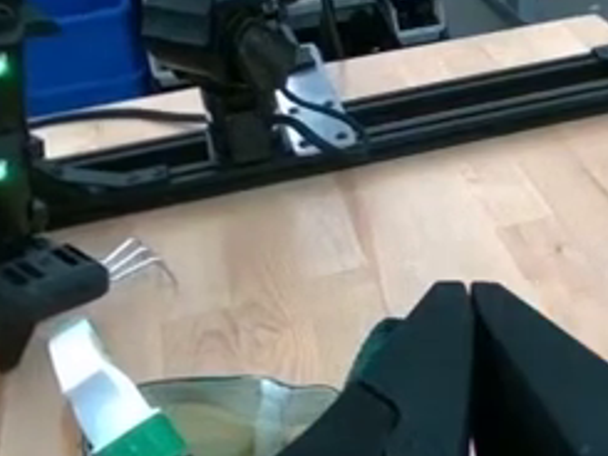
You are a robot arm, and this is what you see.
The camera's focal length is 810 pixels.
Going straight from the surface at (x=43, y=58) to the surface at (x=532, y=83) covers 177.7 centimeters.
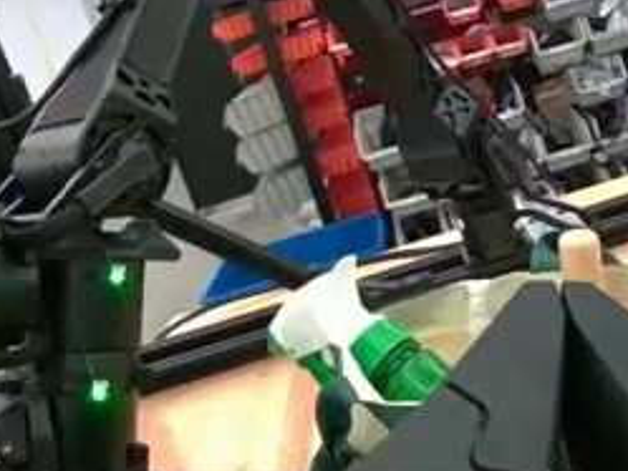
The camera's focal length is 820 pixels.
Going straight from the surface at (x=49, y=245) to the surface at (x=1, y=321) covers 4.1 centimeters.
